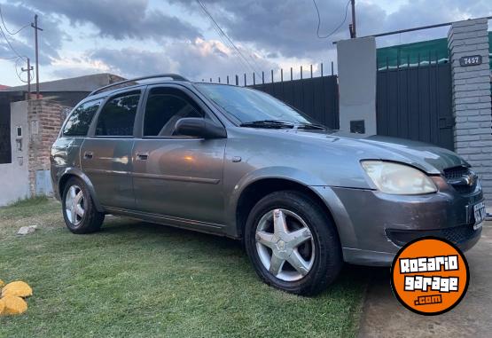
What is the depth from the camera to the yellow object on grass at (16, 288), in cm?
293.4
